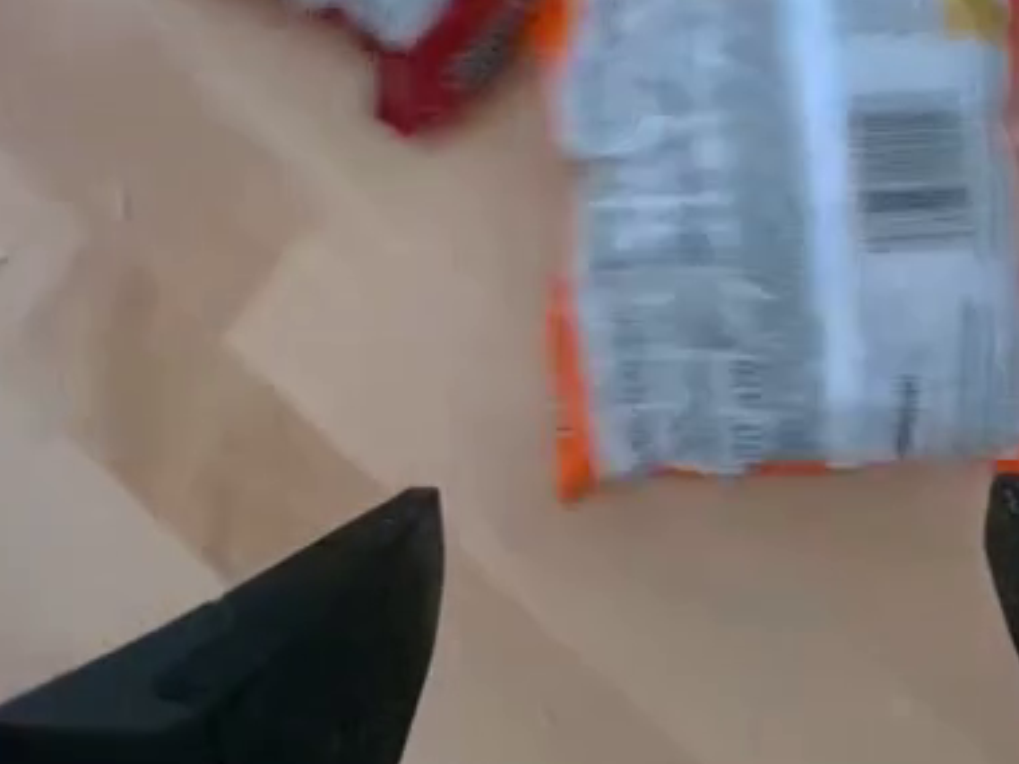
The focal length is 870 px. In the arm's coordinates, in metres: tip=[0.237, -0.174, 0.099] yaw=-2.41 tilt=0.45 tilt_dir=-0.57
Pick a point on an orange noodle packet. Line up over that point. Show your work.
Orange noodle packet: pixel (807, 211)
Going straight down, the gripper lands at: (726, 488)
Offset right in the picture: about 0.018 m
Offset up in the picture: about 0.058 m
Picture right, in the arm's axes = (cos(yaw), sin(yaw)) = (cos(-2.41), sin(-2.41)) = (-0.744, -0.668)
Picture up, in the arm's axes = (-sin(yaw), cos(yaw)) = (0.668, -0.744)
Move = offset right * picture right + offset up * picture up = 0.018 * (-0.744, -0.668) + 0.058 * (0.668, -0.744) = (0.025, -0.055) m
Target = tip + move = (0.237, -0.174) + (0.025, -0.055) = (0.262, -0.229) m
Distance to move = sqrt(0.025^2 + (-0.055)^2) = 0.060 m
Lined up to begin with (within 0.02 m)? 0.060 >= 0.02, so no
